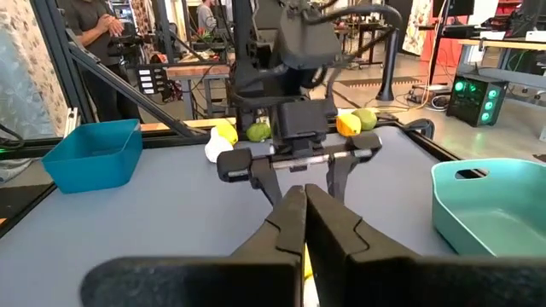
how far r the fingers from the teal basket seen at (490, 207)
Around 39.6 centimetres, I'd say.
